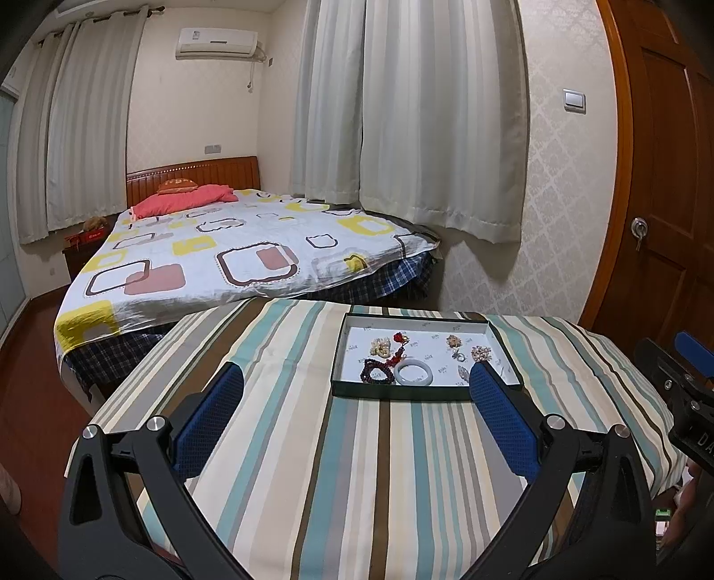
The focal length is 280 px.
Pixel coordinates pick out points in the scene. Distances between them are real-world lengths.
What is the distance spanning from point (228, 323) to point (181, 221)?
1.163m

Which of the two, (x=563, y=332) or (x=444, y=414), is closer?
(x=444, y=414)

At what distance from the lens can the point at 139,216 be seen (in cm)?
156.0

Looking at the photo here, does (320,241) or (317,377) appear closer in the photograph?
(317,377)

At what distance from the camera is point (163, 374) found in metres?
0.404

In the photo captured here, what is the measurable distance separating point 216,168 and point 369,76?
1.866m

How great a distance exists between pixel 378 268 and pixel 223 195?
1.648 meters

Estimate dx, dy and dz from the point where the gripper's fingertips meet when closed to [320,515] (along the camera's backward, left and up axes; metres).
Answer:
(-0.101, 0.042, -0.224)

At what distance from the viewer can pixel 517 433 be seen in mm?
68

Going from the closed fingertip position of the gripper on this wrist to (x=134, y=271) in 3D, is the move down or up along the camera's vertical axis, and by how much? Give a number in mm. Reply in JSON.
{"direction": "up", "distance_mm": 89}

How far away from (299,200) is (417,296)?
3.540 feet

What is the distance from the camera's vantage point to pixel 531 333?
1.872ft

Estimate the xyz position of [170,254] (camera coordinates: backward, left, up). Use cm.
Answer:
(-80.9, 66.4, 11.9)

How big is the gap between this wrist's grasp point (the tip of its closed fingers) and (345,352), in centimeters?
40.0

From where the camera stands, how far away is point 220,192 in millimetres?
1969

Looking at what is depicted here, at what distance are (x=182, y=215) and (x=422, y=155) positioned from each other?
5.039 ft

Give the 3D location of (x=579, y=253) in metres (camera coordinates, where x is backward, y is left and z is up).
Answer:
(-0.751, -0.801, 0.126)

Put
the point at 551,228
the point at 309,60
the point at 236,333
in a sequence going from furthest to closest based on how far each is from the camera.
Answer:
the point at 309,60
the point at 551,228
the point at 236,333

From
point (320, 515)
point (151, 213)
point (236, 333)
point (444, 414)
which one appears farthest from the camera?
point (151, 213)

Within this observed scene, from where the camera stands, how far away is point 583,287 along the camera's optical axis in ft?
2.498

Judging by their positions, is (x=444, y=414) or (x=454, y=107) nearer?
(x=444, y=414)

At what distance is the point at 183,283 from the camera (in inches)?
26.02

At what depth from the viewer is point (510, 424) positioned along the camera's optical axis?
0.073 m

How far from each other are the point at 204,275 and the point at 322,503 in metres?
0.692

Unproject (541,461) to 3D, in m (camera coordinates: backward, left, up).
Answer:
(-0.053, -0.052, -0.049)

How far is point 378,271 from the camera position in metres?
1.072

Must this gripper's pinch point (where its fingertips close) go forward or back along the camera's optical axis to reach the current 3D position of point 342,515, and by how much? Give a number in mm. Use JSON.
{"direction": "forward", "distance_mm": 103}
